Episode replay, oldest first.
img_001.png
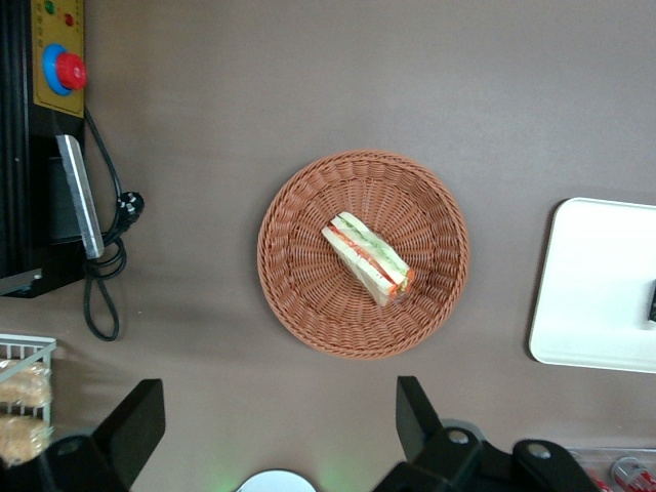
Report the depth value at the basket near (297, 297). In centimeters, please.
59.3
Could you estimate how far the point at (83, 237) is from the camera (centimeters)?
49.4
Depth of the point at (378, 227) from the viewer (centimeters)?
58.7
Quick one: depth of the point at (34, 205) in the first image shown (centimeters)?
46.7
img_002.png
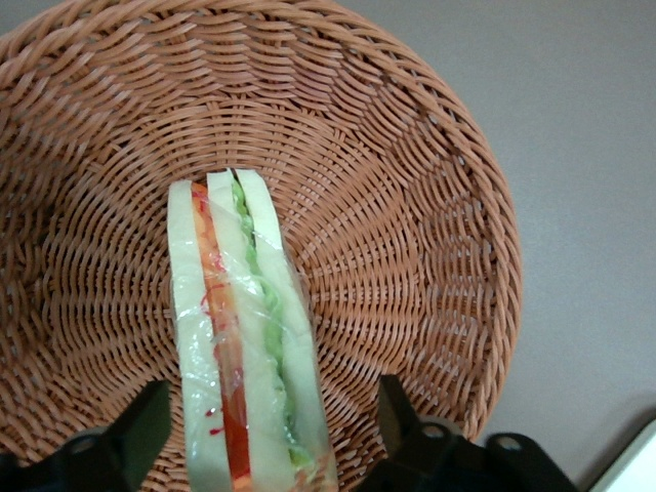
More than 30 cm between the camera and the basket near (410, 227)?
nope
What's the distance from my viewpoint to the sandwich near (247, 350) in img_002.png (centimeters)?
14.1
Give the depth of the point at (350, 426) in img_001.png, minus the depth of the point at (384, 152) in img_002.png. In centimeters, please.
43.2
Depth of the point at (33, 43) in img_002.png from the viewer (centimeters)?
16.4
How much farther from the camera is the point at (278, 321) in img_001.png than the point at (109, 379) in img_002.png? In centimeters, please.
39.2
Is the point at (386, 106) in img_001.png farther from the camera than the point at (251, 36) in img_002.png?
yep
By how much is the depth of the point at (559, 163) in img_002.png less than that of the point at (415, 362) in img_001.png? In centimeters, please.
38.8
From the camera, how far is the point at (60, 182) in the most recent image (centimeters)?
20.9
